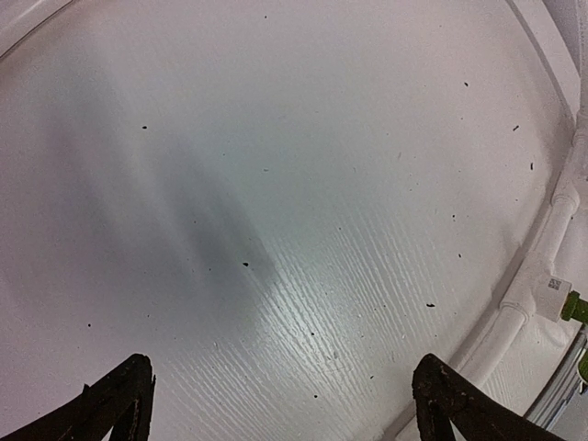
- depth reading for the spot at pixel (323, 116) (centimeters): 19.0
- relative depth the spot at pixel (333, 54) wrt the spot at pixel (63, 334) (centimeters): 5.2
- the spot at pixel (385, 147) observed depth (centimeters): 20.2
